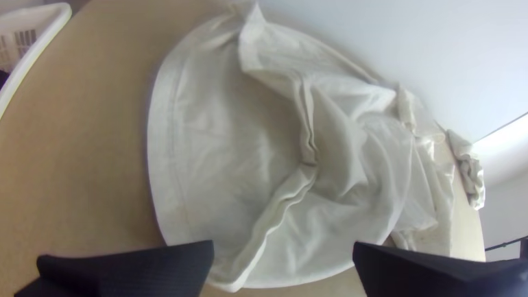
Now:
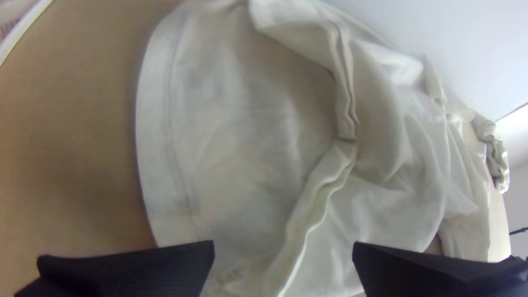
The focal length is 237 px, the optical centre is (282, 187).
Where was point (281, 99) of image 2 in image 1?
[258, 131]
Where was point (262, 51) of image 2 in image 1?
[246, 88]
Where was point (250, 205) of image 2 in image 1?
[229, 212]
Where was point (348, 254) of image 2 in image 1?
[301, 252]
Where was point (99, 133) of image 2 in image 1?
[119, 153]
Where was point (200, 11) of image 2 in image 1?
[197, 49]
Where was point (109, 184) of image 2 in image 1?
[127, 192]
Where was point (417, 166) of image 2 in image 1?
[373, 185]
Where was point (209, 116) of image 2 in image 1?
[202, 144]
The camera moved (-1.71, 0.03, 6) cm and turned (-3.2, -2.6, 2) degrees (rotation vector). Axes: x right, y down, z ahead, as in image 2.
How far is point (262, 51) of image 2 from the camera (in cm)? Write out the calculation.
In image 1: (246, 88)
Lens distortion: too large to triangulate
Depth ≈ 21.6 cm
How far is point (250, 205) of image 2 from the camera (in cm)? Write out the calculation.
In image 1: (229, 212)
Lens distortion: small
With the camera's turn undone = (229, 212) rotated by (3.2, 2.6, -2) degrees = (241, 200)
Disparity in x = 241 - 250 = -9 px, too small to triangulate
Depth ≈ 16.1 cm
